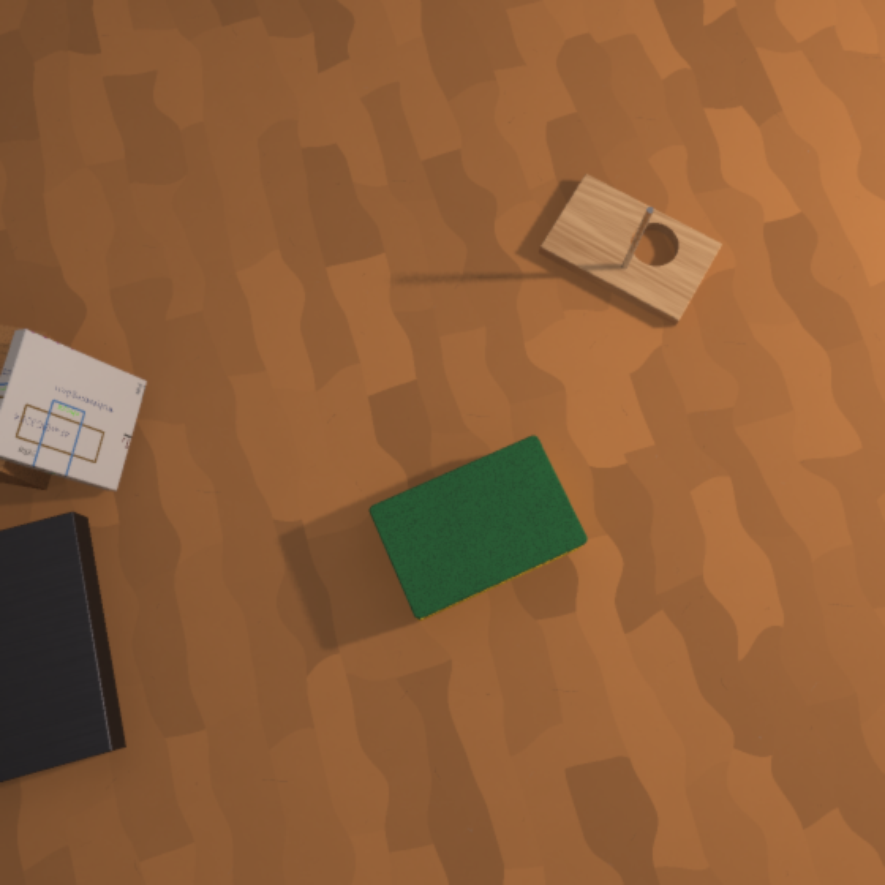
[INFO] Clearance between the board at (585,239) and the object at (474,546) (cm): 11.6
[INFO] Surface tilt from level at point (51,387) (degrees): 56
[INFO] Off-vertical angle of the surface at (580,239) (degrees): 90
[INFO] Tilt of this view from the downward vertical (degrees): 15
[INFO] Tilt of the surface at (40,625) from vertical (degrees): 90
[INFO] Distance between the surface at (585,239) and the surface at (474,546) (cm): 21.4
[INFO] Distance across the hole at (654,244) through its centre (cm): 3.1
